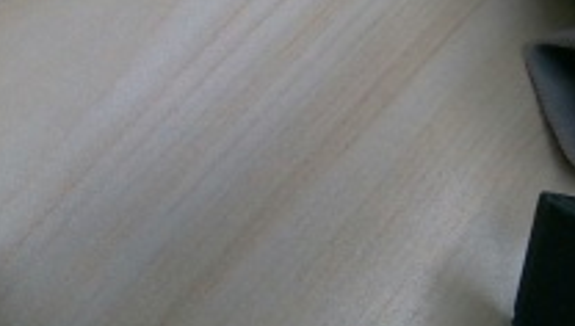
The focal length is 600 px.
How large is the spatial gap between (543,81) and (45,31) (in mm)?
105

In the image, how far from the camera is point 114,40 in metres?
0.123

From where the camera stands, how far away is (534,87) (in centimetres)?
13.6

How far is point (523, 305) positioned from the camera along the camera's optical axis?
0.100 metres

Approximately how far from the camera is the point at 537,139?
13.0cm

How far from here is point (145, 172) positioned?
11.2cm

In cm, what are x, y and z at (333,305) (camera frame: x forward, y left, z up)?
(10.8, -0.7, -2.5)

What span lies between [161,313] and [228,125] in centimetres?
3.9

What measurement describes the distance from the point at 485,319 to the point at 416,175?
28mm

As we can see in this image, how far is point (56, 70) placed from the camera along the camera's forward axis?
118mm

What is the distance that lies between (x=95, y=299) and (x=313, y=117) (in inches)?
2.18

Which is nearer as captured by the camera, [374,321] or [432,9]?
[374,321]

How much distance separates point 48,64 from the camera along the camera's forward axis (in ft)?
0.387

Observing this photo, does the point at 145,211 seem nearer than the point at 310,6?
Yes

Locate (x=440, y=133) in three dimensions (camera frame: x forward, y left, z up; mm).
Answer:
(127, -29, 6)

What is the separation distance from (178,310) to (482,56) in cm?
8.4

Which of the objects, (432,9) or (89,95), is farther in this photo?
(432,9)

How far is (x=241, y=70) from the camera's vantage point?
126mm

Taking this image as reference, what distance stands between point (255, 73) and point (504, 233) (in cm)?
5.6

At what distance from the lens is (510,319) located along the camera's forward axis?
4.44 inches

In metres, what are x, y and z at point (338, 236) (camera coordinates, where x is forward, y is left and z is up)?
(0.113, -0.009, -0.013)
